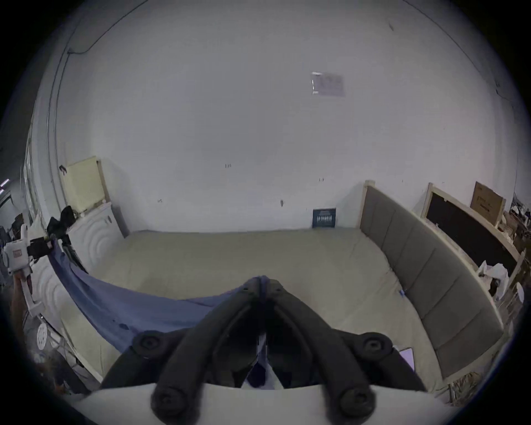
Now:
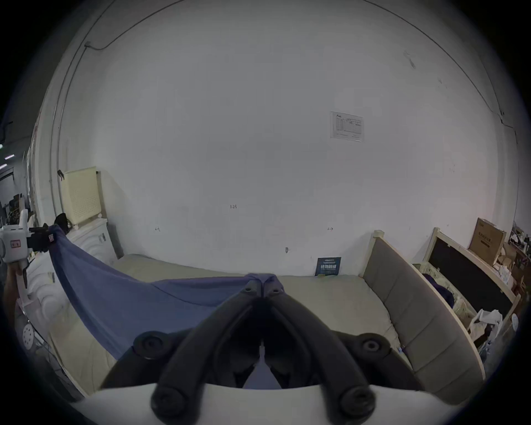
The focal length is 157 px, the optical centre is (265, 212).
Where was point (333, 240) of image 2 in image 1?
[325, 191]
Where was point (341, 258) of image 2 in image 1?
[336, 209]
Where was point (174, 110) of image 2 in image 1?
[166, 89]
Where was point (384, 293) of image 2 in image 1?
[380, 238]
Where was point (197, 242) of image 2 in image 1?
[197, 205]
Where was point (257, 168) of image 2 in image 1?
[246, 128]
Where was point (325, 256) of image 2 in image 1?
[320, 208]
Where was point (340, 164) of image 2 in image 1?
[324, 118]
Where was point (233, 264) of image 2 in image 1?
[233, 223]
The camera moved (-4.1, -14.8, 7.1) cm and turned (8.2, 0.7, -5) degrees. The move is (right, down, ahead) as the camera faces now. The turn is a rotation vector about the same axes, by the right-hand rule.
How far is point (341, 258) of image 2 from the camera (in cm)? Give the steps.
In image 1: (336, 209)
Lens distortion: too large to triangulate
Estimated depth ≈ 100.5 cm
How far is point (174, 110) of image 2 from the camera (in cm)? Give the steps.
In image 1: (166, 89)
Lens distortion: too large to triangulate
Estimated depth ≈ 76.4 cm
